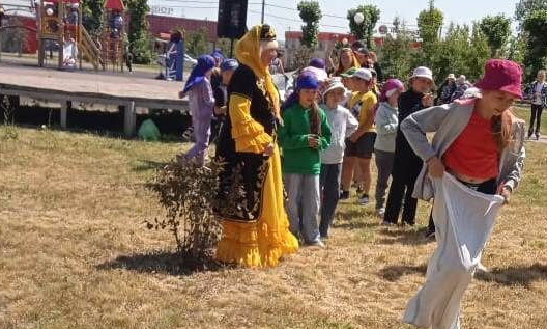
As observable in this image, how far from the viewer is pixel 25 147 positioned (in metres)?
10.8

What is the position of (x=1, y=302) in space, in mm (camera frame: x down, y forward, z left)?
(950, 4902, 1861)

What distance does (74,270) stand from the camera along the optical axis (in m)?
5.64

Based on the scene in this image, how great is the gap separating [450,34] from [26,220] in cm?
2405

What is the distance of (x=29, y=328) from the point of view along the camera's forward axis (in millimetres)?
4479

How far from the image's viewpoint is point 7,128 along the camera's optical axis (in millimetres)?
12290

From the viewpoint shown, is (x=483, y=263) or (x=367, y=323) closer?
(x=367, y=323)

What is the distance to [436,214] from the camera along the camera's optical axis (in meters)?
4.26

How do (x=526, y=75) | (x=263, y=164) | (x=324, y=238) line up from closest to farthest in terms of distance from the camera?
(x=263, y=164)
(x=324, y=238)
(x=526, y=75)

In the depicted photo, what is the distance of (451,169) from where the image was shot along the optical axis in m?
4.30

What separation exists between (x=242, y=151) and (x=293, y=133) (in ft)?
2.61

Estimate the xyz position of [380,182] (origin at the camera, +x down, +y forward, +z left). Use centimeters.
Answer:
(22, 851, -133)

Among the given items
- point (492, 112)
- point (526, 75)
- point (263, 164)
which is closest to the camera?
point (492, 112)

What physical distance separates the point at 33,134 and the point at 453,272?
31.3ft

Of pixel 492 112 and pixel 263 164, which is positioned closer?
pixel 492 112

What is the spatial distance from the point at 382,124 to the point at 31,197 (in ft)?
13.2

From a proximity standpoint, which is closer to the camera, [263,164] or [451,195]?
[451,195]

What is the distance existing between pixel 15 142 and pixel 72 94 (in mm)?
1829

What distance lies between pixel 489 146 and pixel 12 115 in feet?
36.2

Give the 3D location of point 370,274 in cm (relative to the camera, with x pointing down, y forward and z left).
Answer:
(97, 603, -86)

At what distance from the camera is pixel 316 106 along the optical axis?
632cm

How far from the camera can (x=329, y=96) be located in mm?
6939

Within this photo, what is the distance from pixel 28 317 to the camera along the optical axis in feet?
15.3
